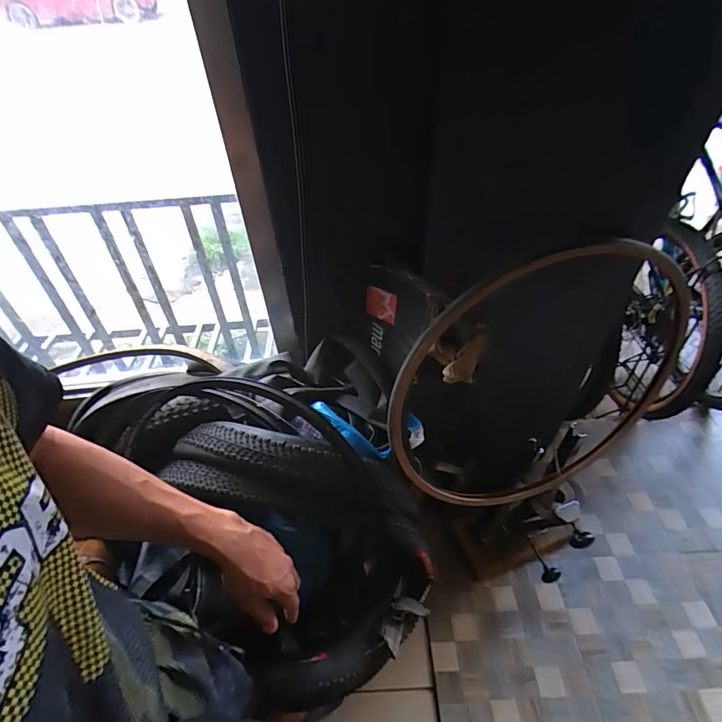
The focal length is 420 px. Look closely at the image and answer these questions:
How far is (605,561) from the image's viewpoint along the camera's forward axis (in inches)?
49.95

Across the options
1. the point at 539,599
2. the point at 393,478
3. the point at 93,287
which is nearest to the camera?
the point at 393,478

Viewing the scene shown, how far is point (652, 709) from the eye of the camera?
3.419 ft

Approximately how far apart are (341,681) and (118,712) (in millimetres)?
760

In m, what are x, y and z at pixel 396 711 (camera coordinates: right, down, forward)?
(0.091, 0.887, 1.062)

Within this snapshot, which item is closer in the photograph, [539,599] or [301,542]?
[301,542]

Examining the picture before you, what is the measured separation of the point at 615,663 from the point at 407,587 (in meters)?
0.637

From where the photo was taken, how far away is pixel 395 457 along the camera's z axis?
86.5 centimetres

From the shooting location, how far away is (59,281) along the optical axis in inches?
55.01

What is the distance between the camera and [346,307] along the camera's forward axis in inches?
36.68

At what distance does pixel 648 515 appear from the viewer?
1.358 metres

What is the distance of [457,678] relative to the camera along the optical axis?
109.8 centimetres

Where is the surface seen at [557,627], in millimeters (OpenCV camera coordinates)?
(545, 741, 1167)

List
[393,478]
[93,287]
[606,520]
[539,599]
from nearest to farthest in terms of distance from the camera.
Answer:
[393,478] → [539,599] → [606,520] → [93,287]

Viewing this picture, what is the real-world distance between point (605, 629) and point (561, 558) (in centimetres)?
19.5

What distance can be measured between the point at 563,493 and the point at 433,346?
804mm

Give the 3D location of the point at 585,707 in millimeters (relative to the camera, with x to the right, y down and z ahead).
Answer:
(562, 867, 1050)

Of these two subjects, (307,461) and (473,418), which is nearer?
(307,461)

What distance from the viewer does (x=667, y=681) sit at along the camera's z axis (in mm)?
1072

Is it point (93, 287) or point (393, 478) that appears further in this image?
point (93, 287)

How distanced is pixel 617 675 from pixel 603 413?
2.905 feet

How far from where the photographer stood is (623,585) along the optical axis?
122.7 cm

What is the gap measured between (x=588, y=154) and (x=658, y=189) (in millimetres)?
220
